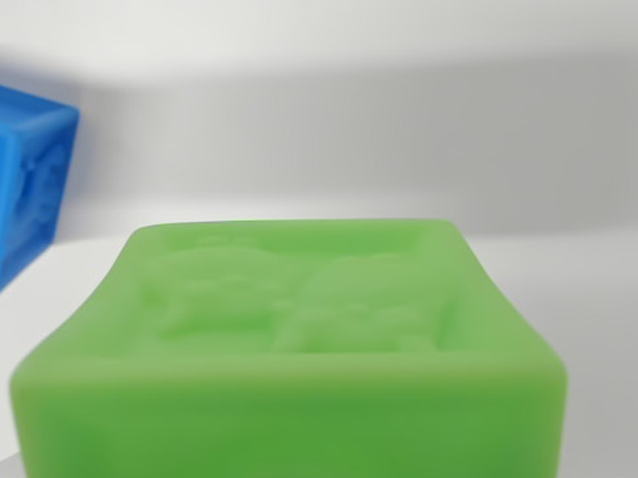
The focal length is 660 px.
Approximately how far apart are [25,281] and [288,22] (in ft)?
0.44

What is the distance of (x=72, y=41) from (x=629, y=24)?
18.5 centimetres

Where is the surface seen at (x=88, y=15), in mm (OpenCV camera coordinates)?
(-76, -74, 220)

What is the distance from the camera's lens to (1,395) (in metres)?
0.26

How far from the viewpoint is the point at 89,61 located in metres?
0.23

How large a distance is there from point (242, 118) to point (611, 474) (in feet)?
0.66

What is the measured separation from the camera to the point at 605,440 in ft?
0.88

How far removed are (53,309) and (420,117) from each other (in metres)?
0.15

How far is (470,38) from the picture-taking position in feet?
0.73

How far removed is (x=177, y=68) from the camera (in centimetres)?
22.5

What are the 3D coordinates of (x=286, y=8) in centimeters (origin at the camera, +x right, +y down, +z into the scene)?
(-1.1, -7.6, 22.0)

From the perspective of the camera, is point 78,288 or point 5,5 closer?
point 5,5

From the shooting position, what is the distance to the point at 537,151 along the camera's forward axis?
9.20 inches

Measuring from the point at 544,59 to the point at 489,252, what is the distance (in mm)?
69

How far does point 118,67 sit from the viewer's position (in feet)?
0.74

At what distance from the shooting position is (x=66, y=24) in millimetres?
221

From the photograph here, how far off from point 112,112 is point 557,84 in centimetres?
15.2

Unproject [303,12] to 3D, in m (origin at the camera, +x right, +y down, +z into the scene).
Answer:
(-0.005, -0.075, 0.220)

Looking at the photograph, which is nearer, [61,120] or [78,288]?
[61,120]

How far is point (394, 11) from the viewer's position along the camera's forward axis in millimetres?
220
